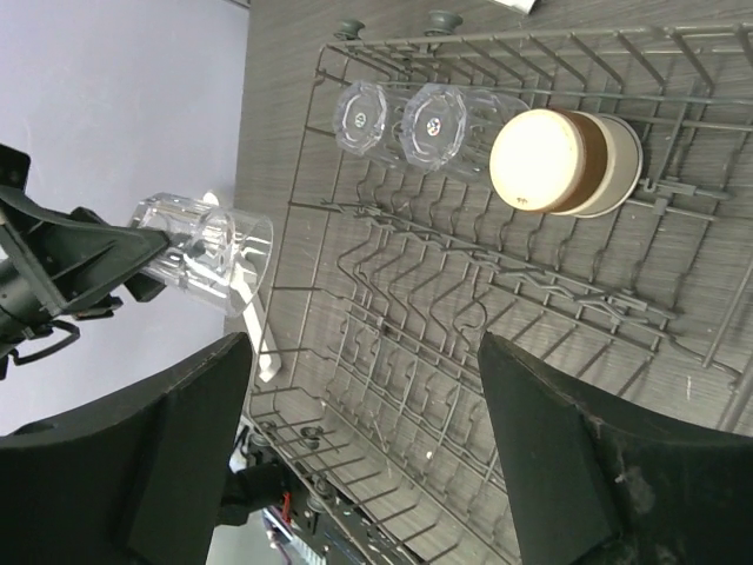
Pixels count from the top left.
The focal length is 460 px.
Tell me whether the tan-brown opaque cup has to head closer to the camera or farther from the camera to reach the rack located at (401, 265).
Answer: Farther
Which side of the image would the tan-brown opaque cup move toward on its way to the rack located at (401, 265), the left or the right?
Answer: Left
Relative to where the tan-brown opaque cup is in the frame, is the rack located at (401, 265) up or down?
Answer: Down
